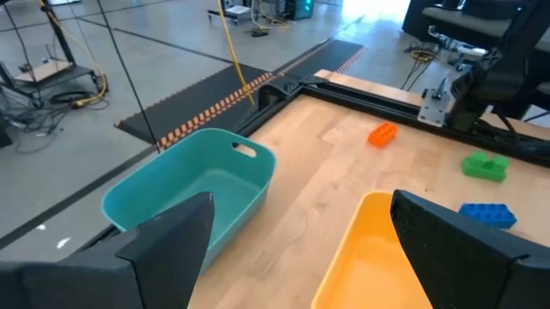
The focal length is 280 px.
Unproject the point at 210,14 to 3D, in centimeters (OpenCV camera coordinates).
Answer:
(-110.8, -236.5, 456.5)

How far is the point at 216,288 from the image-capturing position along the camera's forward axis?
0.32 meters

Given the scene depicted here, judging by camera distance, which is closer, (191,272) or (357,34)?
(191,272)

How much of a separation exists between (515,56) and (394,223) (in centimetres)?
53.9

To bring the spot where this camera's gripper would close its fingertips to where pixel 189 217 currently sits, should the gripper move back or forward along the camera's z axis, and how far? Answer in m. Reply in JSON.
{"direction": "back", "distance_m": 0.026}

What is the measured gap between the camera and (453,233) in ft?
0.24

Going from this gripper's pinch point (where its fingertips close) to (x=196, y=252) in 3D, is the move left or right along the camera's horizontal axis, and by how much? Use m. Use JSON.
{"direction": "left", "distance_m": 0.036}

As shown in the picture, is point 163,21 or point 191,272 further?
point 163,21

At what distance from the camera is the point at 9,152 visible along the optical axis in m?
1.75

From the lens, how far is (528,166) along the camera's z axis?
0.52 m

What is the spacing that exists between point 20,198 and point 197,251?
1.93 meters

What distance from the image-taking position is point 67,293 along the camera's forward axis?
4.3 cm

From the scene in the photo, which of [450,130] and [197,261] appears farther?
[450,130]

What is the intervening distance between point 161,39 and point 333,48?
86.61 inches

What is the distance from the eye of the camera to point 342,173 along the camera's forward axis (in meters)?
0.49

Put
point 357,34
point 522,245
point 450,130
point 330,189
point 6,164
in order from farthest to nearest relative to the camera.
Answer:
point 357,34 → point 6,164 → point 450,130 → point 330,189 → point 522,245

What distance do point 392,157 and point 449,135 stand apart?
0.16m

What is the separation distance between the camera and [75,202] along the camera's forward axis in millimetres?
1467

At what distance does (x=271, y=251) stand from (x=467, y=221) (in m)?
0.31

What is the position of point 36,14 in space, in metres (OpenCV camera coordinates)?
(-3.221, -1.917, 3.689)

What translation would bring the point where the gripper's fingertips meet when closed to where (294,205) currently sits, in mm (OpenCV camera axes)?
(16, 55, 318)

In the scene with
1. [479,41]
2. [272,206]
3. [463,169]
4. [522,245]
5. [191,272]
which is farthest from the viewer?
[479,41]

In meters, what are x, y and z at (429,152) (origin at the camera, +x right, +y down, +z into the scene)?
(0.299, -0.010, 0.544)

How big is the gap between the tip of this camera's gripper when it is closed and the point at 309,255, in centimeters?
27.8

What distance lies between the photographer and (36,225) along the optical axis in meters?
1.35

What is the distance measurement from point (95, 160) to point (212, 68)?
157.6 cm

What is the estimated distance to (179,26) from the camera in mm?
3996
